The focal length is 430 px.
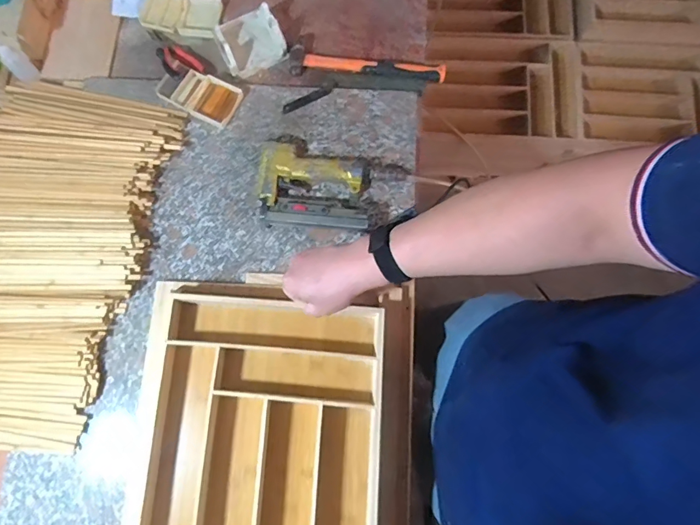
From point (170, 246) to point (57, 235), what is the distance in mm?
175

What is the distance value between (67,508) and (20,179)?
0.515m

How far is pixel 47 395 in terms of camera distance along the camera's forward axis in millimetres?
608

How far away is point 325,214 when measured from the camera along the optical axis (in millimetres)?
684

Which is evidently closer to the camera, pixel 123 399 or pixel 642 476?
pixel 642 476

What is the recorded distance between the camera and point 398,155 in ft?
2.409

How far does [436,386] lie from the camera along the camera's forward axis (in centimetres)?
68.5

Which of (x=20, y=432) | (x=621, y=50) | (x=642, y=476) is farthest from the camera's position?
(x=621, y=50)

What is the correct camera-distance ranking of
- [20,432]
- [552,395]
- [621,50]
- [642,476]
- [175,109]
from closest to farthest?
[642,476] < [552,395] < [20,432] < [175,109] < [621,50]

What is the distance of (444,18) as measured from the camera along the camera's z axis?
4.048ft

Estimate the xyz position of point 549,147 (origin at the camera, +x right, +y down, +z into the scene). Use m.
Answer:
(0.552, -0.323, 1.269)

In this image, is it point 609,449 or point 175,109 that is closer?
point 609,449

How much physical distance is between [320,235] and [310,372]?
21.6 centimetres

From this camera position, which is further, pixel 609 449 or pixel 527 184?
pixel 527 184

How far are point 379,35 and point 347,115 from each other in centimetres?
19.2

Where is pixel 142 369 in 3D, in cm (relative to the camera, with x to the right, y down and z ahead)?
(-32.4, 16.7, 63.6)

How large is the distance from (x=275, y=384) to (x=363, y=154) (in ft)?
1.328

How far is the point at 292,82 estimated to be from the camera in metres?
0.777

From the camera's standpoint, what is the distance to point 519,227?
0.382 metres

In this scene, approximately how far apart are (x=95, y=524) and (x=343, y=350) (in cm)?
44.5

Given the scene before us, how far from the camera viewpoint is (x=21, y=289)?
0.620 metres

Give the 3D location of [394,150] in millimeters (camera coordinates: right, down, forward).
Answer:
(73, -189, 737)

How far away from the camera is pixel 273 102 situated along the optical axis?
750mm
